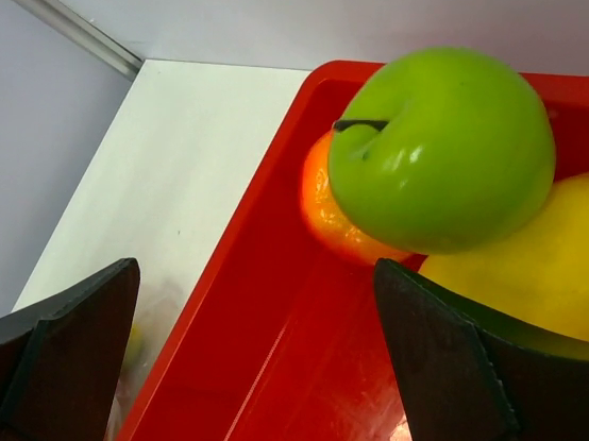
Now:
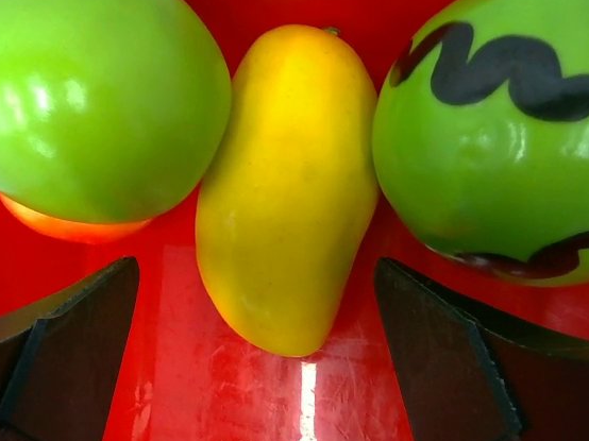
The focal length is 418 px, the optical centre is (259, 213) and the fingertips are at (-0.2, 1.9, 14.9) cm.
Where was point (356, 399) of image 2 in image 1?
out of view
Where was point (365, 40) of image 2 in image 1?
out of view
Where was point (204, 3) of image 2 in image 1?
[564, 118]
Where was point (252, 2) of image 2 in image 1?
out of view
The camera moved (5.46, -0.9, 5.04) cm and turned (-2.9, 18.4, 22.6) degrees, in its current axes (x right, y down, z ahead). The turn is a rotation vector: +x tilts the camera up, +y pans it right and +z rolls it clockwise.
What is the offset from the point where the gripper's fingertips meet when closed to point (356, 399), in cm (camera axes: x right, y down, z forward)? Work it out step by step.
In image 1: out of view, so can't triangulate
Estimated depth ≈ 17.2 cm
Right of the camera = (x - centre x) × depth / focal length = (356 - 259) × 17.2 / 418 = 4.0 cm
Down from the camera = (y - centre y) × depth / focal length = (399 - 213) × 17.2 / 418 = 7.7 cm
Offset = (right, down, depth) - fingertips = (4.0, 7.7, 17.2) - (-0.2, 1.9, 14.9) = (4.2, 5.8, 2.3) cm
If I closed now, would that point be between the fingertips? no
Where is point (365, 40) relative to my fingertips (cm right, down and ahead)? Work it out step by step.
In image 1: out of view, so can't triangulate
Estimated depth ≈ 15.2 cm
Right of the camera = (x - centre x) × depth / focal length = (365 - 259) × 15.2 / 418 = 3.9 cm
Down from the camera = (y - centre y) × depth / focal length = (40 - 213) × 15.2 / 418 = -6.3 cm
Offset = (right, down, depth) - fingertips = (3.9, -6.3, 15.2) - (-0.2, 1.9, 14.9) = (4.1, -8.2, 0.3) cm
If I closed now, would that point be between the fingertips? no
